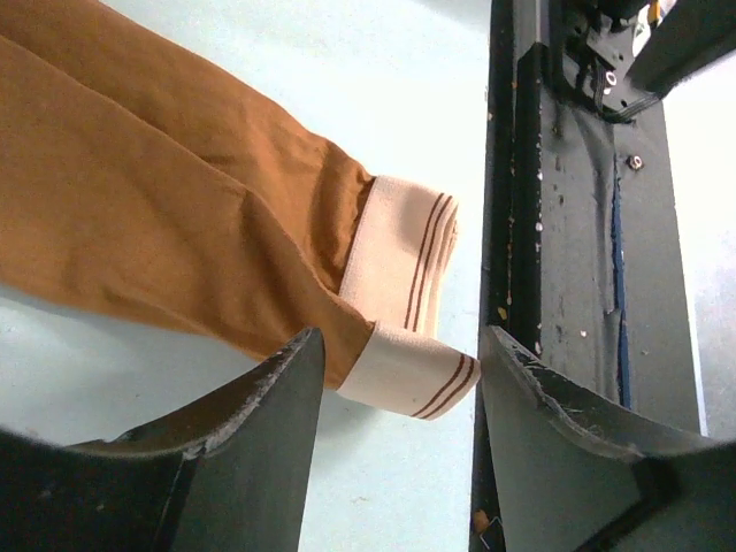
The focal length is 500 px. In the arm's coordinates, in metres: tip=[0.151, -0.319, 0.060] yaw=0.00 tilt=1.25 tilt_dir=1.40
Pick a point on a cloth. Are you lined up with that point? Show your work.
Cloth: pixel (129, 189)
Spot straight below the gripper: (400, 340)
Offset right in the picture ~ -0.081 m
Offset up in the picture ~ 0.046 m
Picture right, in the arm's axes = (cos(yaw), sin(yaw)) = (cos(0.00), sin(0.00)) = (1.000, 0.000)
Picture up, in the arm's axes = (-sin(yaw), cos(yaw)) = (0.000, 1.000)
Move = offset right * picture right + offset up * picture up = -0.081 * (1.000, 0.000) + 0.046 * (0.000, 1.000) = (-0.081, 0.046) m
Target = tip + move = (0.151, -0.319) + (-0.081, 0.046) = (0.070, -0.273) m
Distance to move = sqrt((-0.081)**2 + 0.046**2) = 0.093 m
Lined up (within 0.02 m)? 0.093 >= 0.02, so no
